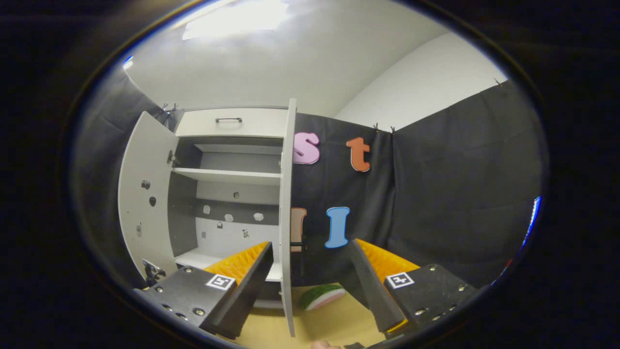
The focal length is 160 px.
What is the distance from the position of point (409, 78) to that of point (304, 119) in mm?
1233

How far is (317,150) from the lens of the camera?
0.96 metres

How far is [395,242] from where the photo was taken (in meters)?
0.93

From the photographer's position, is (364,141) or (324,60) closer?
(364,141)

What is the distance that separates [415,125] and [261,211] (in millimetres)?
1271

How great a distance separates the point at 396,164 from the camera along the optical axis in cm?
107.5

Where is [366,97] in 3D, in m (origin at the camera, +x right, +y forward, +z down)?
(0.759, 1.752, -1.234)

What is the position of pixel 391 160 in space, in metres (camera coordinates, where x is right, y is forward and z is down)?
(0.635, 1.100, -0.158)

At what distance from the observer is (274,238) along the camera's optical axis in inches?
30.91

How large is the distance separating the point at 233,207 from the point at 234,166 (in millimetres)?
254

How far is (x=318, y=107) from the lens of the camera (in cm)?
243.8

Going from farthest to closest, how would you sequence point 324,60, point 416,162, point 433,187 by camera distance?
point 324,60 → point 416,162 → point 433,187

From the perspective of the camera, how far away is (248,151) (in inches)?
29.29

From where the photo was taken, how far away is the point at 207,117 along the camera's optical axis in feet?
1.69

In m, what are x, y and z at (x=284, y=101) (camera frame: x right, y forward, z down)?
(-0.434, 2.240, -1.419)

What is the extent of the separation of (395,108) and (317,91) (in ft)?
4.14

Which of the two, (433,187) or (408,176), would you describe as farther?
(408,176)

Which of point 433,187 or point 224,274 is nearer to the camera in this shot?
point 224,274

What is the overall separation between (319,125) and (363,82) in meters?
1.46

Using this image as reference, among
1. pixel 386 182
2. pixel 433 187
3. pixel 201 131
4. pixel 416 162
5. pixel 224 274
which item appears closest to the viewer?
pixel 224 274

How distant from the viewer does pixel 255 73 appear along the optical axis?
152.6cm

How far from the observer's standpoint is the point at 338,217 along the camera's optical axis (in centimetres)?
94.9

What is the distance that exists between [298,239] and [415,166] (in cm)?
96.3
